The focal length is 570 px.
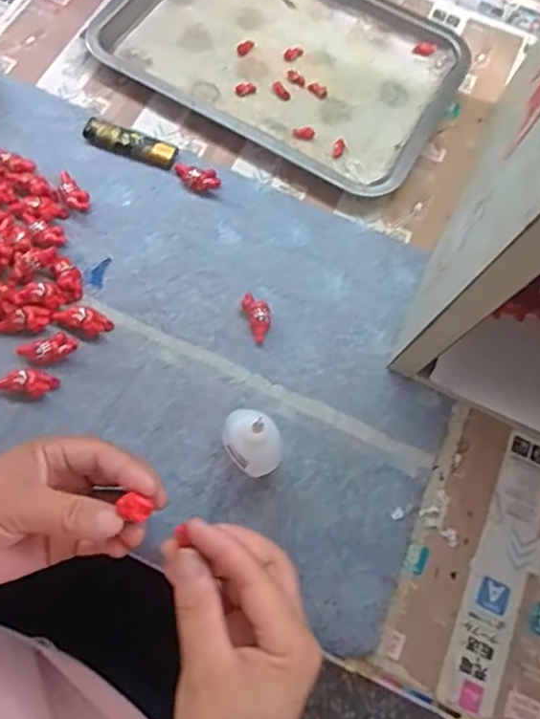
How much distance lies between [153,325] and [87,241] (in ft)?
0.299

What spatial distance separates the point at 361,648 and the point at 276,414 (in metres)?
0.160

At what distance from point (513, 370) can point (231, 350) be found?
0.713 feet

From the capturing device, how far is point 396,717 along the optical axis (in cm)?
100.6

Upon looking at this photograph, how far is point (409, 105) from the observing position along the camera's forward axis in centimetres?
51.3

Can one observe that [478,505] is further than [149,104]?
No

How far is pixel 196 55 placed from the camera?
20.08 inches

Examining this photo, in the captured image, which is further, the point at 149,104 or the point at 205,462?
the point at 149,104

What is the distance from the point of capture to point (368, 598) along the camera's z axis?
1.295 feet

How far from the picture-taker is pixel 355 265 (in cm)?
46.6

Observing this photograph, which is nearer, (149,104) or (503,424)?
(503,424)

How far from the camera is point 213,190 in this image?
1.541ft

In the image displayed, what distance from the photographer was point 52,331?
42.2 cm

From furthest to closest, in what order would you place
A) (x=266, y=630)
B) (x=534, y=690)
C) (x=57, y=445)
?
(x=534, y=690)
(x=57, y=445)
(x=266, y=630)

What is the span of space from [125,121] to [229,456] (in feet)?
1.002

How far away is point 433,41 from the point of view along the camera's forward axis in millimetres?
526

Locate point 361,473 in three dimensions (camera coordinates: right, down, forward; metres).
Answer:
(0.065, 0.081, 0.419)

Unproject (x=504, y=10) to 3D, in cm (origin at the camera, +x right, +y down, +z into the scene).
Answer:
(23.8, -35.6, 56.2)

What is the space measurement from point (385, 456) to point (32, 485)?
23.9 cm

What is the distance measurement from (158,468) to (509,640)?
260 millimetres

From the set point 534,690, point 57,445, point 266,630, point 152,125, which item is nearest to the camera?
point 266,630

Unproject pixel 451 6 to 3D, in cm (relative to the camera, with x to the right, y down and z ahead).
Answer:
(18.3, -35.6, 55.4)

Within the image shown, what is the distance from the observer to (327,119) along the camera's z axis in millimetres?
503
